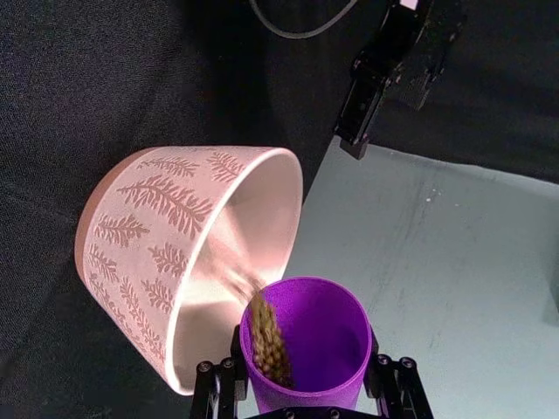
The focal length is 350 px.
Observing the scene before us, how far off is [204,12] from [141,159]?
3.74 inches

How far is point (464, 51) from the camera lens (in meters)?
0.648

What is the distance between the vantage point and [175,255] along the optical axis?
132 mm

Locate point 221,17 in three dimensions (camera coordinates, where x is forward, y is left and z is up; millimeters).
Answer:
(213, 36, 120)

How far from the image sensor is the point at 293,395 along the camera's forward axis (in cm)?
12.3

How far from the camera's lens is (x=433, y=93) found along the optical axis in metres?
0.724

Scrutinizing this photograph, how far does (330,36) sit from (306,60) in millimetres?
67

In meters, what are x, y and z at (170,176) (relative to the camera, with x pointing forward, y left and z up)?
(0.155, 0.049, 0.015)

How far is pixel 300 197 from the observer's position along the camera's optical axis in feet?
0.748

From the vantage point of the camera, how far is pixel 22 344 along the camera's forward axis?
16.5 centimetres

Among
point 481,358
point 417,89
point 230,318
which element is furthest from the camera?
point 481,358

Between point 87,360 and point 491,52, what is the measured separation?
763 millimetres

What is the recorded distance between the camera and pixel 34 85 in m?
0.129

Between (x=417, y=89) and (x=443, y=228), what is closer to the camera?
(x=417, y=89)

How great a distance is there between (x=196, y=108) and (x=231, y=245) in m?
0.098

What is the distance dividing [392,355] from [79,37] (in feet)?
2.417

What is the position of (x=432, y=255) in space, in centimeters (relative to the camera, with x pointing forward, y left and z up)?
(74.0, -33.3, -9.8)

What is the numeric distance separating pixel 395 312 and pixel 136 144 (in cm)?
67.1

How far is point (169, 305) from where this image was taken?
0.427 ft

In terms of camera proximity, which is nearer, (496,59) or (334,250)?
(496,59)

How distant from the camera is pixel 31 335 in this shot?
0.553 ft

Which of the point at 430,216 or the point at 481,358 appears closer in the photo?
the point at 481,358

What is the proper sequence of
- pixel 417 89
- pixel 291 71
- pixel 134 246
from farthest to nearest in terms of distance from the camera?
pixel 291 71 → pixel 417 89 → pixel 134 246
